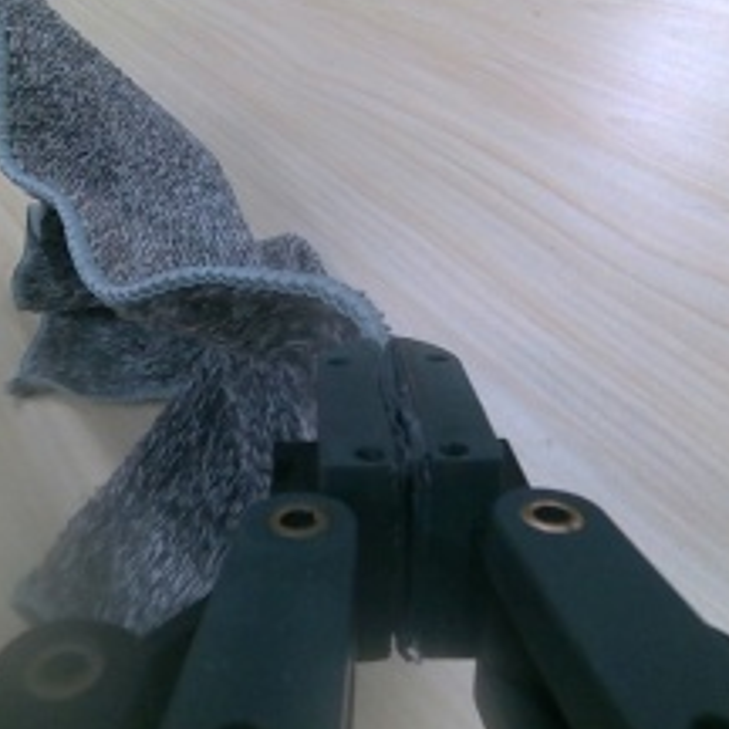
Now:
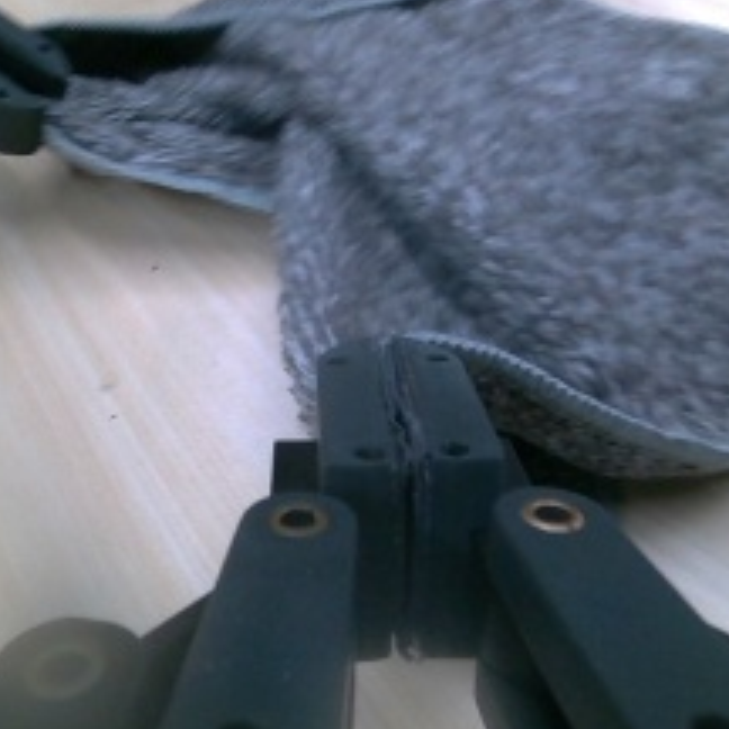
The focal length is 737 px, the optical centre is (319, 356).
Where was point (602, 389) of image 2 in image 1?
hidden
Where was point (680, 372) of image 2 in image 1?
hidden
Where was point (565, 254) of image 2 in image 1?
hidden
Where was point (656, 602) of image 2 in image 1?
on the gripper
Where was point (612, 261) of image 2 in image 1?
hidden
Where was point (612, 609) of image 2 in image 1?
on the gripper
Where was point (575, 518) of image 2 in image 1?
on the gripper
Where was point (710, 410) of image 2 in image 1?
hidden
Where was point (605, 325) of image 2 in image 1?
hidden
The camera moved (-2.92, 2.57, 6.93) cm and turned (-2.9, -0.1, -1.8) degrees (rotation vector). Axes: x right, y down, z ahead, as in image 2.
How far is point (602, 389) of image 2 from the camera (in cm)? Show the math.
Match in image 1: hidden, so can't triangulate
Depth by eye ≈ 15.1 cm
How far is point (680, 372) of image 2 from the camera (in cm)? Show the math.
Match in image 1: hidden, so can't triangulate
Depth by eye ≈ 15.1 cm
